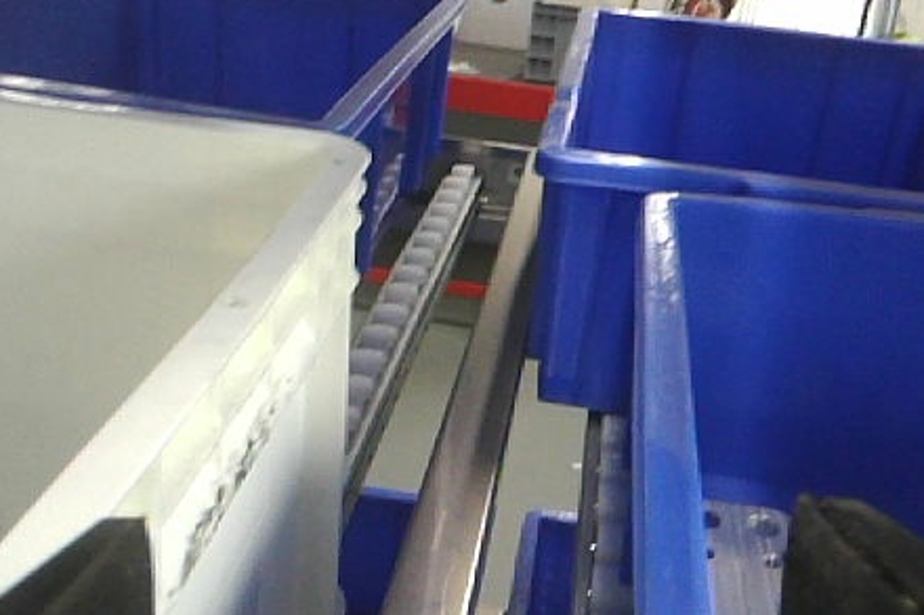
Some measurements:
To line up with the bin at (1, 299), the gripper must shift left.
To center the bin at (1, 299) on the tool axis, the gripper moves 19.7 centimetres to the left and 8.5 centimetres down.
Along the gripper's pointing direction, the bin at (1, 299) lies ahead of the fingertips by 31.0 centimetres.
